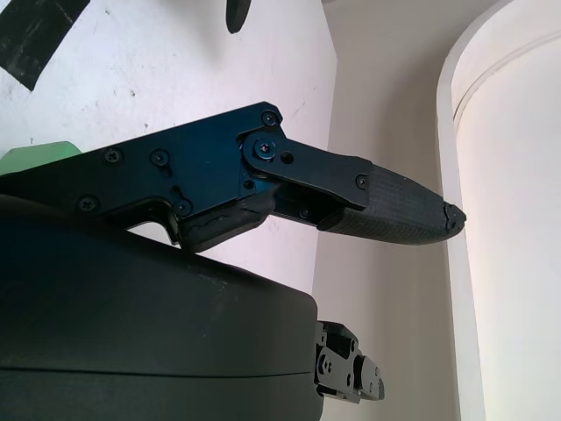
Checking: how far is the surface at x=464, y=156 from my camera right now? 77.5 centimeters
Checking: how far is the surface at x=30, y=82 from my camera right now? 19.6 centimeters
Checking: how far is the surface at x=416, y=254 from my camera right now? 68.5 centimeters
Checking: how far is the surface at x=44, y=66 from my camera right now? 20.4 centimeters
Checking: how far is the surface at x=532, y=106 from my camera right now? 78.9 centimeters
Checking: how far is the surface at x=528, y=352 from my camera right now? 58.7 centimeters
